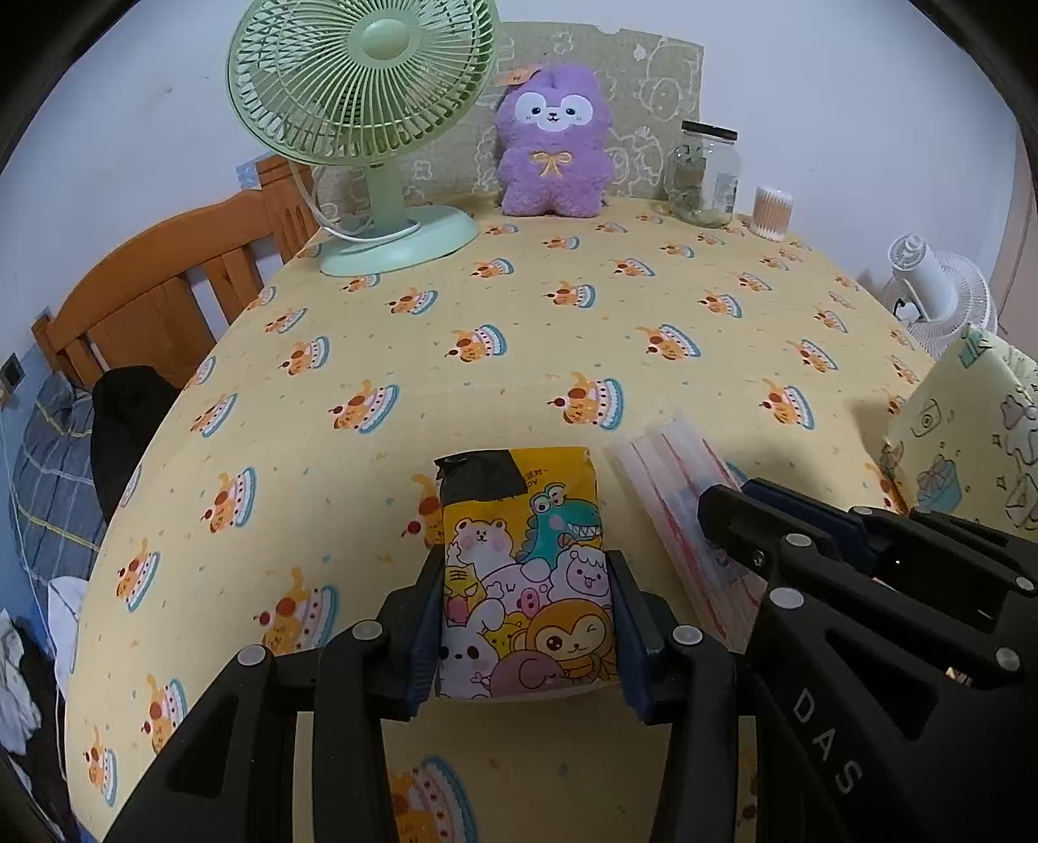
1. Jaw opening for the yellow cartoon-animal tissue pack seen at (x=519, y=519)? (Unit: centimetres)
4.2 centimetres
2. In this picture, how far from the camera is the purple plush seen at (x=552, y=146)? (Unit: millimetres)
348 millimetres
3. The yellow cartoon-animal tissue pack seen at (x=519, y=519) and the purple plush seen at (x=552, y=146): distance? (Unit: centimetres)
43.2 centimetres
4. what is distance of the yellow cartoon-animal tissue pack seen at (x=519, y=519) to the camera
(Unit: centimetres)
10.8 centimetres
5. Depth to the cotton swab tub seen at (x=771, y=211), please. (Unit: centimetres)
38.2 centimetres
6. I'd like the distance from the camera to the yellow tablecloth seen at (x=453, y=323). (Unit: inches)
9.8 inches
